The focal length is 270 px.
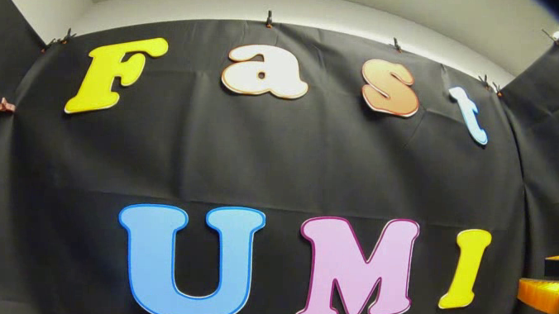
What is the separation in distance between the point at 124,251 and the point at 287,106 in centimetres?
55.1

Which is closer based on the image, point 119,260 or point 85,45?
point 119,260

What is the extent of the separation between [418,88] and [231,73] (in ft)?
1.986

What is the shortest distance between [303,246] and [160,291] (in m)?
0.344

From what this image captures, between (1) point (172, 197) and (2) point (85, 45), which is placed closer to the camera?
(1) point (172, 197)

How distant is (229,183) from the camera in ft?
1.866

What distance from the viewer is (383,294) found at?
580 millimetres

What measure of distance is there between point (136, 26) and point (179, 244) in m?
0.816

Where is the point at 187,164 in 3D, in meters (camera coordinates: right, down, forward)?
(-0.200, 0.014, 0.563)

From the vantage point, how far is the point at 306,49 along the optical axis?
31.07 inches

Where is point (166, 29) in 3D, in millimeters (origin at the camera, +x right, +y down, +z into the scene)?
(-335, -498, 721)

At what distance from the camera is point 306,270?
1.815ft

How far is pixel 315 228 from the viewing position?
57.8 cm

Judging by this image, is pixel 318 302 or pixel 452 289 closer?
pixel 318 302

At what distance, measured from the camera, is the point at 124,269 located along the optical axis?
46.7 centimetres

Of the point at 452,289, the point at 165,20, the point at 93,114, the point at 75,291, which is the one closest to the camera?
the point at 75,291

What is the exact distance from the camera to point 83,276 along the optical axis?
1.436 feet

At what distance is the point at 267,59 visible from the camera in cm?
73.3

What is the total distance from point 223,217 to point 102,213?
28.0cm

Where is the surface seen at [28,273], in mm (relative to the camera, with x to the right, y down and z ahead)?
(-641, 291, 387)

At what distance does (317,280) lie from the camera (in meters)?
0.549

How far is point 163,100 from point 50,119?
1.104ft

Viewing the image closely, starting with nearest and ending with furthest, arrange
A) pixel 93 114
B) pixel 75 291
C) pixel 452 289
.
pixel 75 291, pixel 93 114, pixel 452 289
